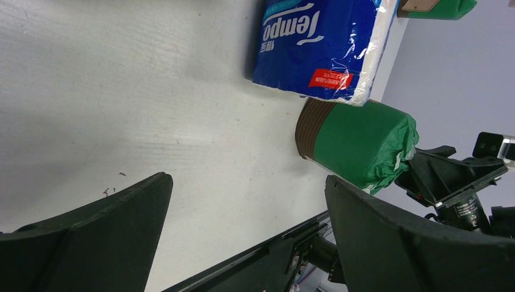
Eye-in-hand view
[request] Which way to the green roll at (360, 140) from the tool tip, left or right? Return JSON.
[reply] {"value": "right"}
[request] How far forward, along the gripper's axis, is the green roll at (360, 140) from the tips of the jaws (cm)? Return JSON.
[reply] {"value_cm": 13.2}
